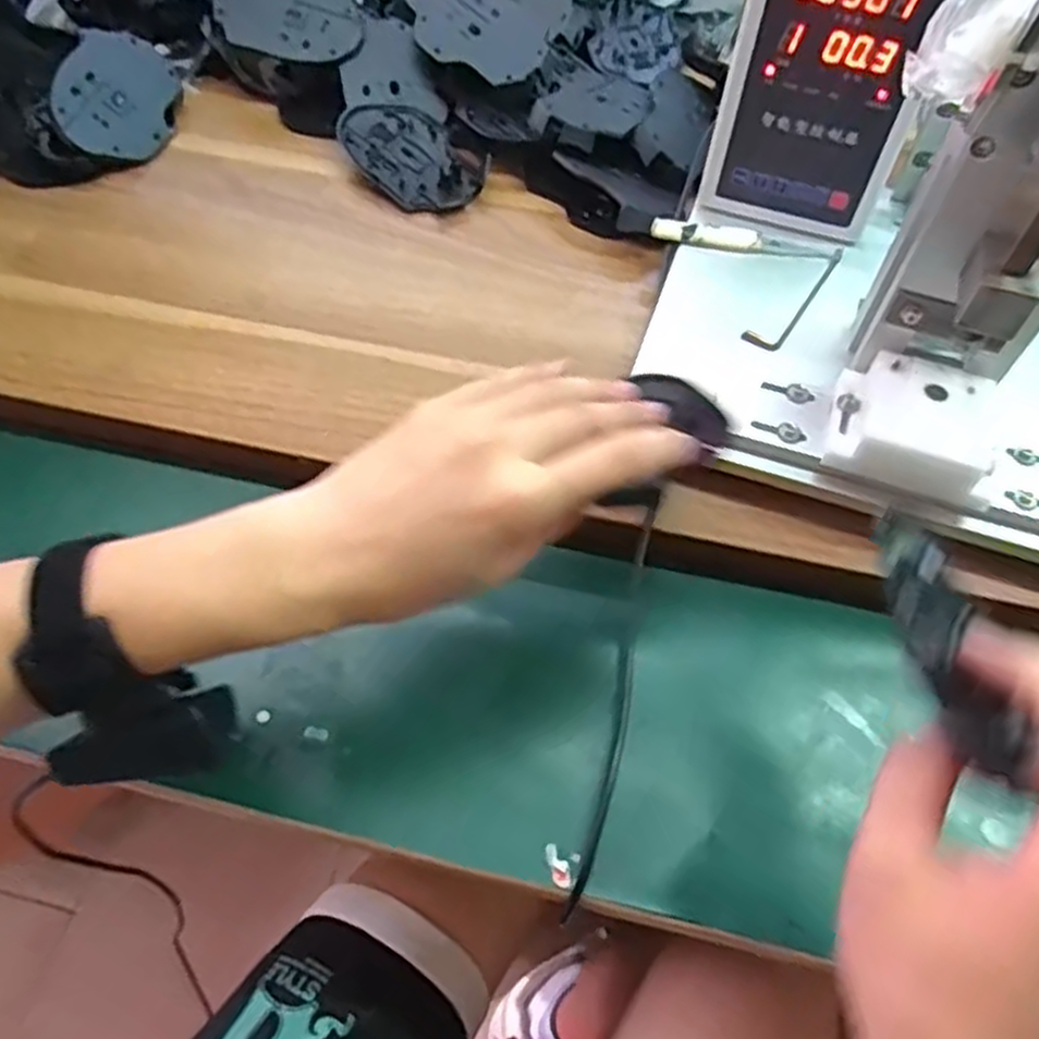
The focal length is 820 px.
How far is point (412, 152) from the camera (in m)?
0.589
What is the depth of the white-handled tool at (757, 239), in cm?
52.7
